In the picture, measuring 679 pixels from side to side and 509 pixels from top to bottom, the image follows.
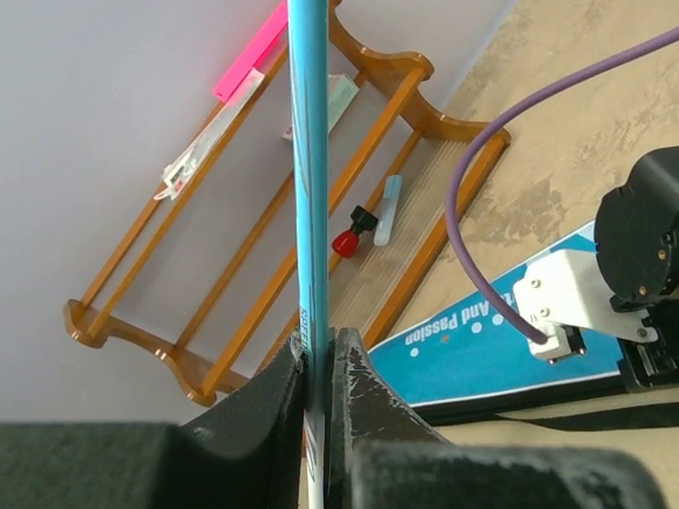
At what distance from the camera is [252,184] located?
0.70m

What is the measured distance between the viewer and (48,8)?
0.54 meters

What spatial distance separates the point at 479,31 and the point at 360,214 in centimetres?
38.6

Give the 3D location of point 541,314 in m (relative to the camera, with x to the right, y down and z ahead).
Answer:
(0.125, 0.037, 0.308)

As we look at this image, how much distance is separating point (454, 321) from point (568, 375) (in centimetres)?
14.1

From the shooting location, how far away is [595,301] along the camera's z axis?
11.08 inches

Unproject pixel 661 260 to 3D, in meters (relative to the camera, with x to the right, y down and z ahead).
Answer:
(0.139, 0.003, 0.211)

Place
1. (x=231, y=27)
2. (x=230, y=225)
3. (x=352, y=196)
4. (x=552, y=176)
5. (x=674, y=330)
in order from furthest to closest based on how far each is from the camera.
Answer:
(x=352, y=196), (x=230, y=225), (x=231, y=27), (x=552, y=176), (x=674, y=330)

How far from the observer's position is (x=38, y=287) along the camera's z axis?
62.5 centimetres

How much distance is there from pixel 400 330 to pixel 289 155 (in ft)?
0.95

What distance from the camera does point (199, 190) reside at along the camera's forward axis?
0.67 meters

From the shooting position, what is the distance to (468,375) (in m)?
0.49

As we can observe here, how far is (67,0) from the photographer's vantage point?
0.54 m

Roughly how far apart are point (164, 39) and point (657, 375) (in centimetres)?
60.2

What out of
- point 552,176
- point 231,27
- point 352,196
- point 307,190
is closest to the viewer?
point 307,190

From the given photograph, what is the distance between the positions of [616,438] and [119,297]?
49.8 centimetres

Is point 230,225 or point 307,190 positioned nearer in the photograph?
point 307,190

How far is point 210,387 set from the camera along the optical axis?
0.58m

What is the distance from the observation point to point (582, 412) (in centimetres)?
43.1

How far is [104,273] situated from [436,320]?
401 mm

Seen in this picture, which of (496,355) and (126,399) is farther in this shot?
(126,399)

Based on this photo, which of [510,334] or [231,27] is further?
[231,27]

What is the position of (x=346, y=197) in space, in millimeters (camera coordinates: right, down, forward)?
(11, -87, 771)
